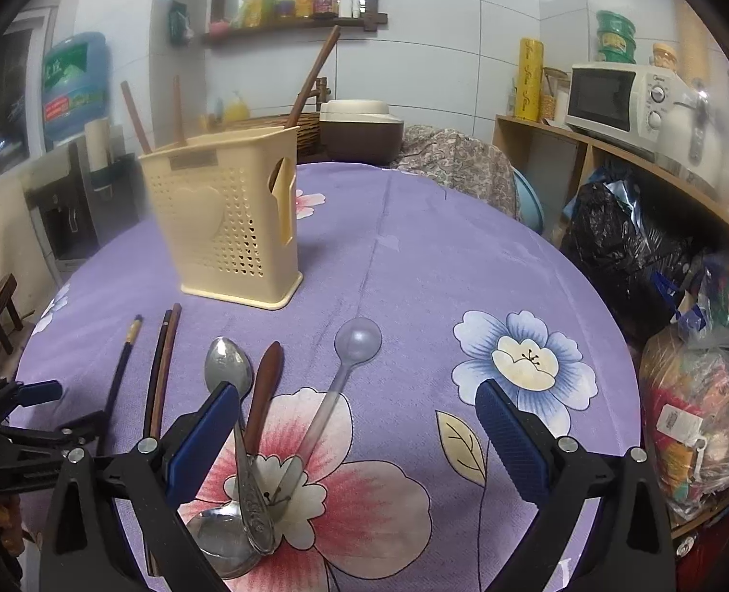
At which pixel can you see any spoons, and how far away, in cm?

(242, 469), 14 centimeters

